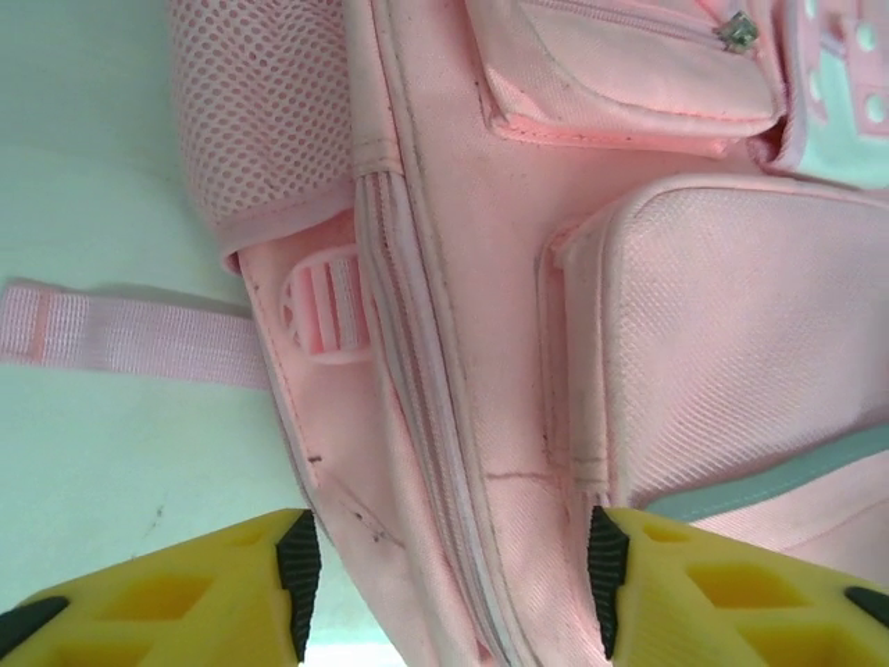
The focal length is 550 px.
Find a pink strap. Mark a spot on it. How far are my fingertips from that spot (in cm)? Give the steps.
Where the fingertips would meet: pixel (454, 536), depth ≈ 9.4 cm
Pink strap: pixel (53, 327), depth ≈ 17.8 cm
Forward = object depth - fingertip depth = 17.8 - 9.4 = 8.4 cm
Right of the fingertips ≈ -13.0 cm
Down from the fingertips ≈ -3.7 cm
Distance = sqrt(forward^2 + right^2 + down^2) = sqrt(8.4^2 + (-13.0)^2 + (-3.7)^2) = 15.9 cm
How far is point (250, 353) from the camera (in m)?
0.203
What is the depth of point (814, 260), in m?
0.176
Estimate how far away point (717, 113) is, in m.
0.166
